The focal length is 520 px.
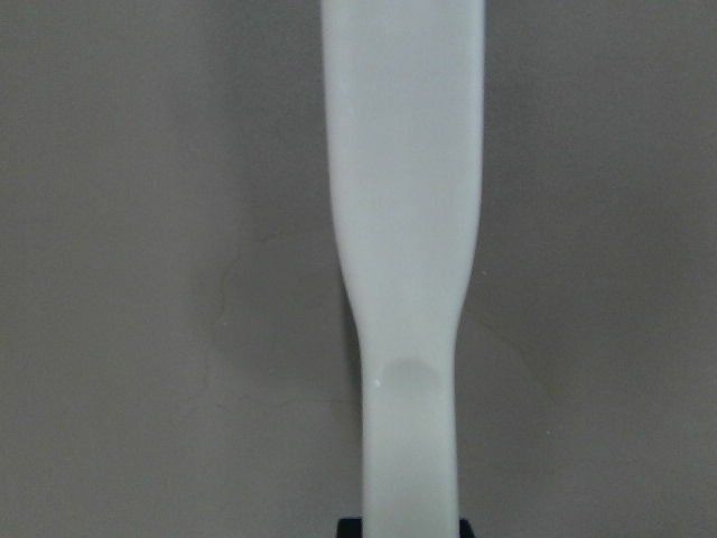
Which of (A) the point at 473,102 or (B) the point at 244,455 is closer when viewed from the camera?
(A) the point at 473,102

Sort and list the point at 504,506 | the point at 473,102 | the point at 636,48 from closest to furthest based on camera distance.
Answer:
the point at 473,102 → the point at 636,48 → the point at 504,506

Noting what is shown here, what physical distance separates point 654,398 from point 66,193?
10.06 inches

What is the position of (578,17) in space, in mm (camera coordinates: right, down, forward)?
(83, -95, 197)

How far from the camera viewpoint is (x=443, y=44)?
0.11 m

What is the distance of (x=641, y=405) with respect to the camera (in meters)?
0.21

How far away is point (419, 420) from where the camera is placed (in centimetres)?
11.4

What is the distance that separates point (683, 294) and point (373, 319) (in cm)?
15.4

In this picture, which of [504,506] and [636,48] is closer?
[636,48]

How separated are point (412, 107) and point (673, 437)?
0.18m

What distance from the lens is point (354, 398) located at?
8.56 inches

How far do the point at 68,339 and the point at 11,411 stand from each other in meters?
0.04

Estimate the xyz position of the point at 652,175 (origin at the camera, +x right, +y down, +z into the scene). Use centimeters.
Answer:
(11.4, -3.6, 20.1)

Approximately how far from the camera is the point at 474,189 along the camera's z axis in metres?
0.12

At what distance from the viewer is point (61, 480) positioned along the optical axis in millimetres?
228

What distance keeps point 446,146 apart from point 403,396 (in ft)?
0.18

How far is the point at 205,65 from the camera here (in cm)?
20.7

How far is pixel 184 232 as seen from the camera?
21.4 centimetres

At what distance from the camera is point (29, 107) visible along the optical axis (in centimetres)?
21.2

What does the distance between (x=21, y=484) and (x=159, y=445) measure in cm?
6.7

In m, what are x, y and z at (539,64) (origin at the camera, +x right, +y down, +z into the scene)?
(0.069, -0.078, 0.199)

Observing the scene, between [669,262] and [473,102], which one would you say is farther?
[669,262]

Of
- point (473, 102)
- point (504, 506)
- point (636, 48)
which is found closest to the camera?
point (473, 102)
